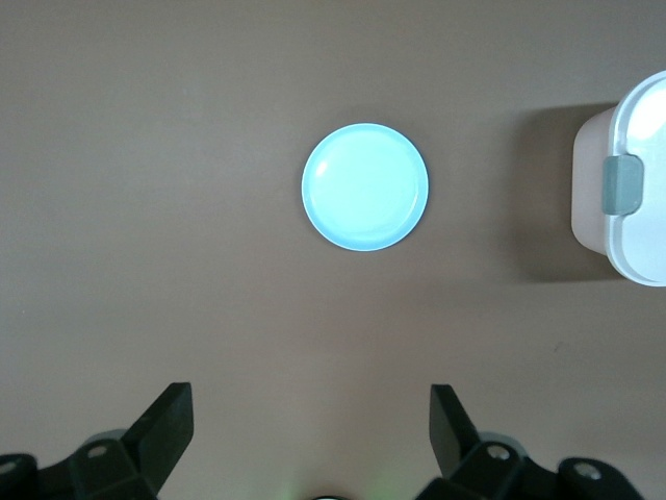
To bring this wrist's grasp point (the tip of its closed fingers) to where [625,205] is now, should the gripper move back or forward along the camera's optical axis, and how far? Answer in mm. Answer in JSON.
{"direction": "forward", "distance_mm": 279}

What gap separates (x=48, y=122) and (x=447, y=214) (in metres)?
0.630

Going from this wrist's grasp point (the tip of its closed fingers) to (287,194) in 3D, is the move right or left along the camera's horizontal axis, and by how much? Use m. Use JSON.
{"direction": "left", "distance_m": 0.064}

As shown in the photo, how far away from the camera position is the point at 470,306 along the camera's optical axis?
63.2 centimetres

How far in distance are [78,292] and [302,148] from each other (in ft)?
1.442

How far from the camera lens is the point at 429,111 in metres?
0.586

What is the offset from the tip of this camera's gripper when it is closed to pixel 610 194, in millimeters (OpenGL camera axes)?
(318, 130, -285)

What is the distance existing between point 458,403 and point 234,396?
616 mm

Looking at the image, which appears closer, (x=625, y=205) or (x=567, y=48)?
(x=625, y=205)

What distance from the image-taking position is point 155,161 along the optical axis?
619 mm

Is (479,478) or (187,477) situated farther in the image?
(187,477)

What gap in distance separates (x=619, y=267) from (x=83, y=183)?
757 millimetres

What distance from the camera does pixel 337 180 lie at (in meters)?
0.602

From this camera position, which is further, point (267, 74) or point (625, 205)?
point (267, 74)

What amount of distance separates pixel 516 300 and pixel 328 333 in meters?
0.300

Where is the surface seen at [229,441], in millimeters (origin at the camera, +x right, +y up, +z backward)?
(-185, -323, -694)

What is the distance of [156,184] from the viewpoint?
2.051 feet

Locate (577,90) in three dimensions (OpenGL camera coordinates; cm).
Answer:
(34.3, 23.4, -57.0)

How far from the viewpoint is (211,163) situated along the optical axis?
61.5 centimetres

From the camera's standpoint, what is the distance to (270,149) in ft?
1.991

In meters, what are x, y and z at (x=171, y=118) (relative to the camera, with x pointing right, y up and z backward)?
(-0.250, 0.206, -0.607)

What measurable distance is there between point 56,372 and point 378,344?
0.554 m

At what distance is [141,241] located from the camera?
0.642 metres

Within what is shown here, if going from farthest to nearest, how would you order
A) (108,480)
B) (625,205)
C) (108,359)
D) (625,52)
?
(108,359) > (625,52) > (625,205) > (108,480)

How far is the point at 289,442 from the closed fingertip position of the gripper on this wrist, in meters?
0.588

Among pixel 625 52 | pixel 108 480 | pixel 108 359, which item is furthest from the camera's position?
pixel 108 359

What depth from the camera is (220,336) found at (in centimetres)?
66.2
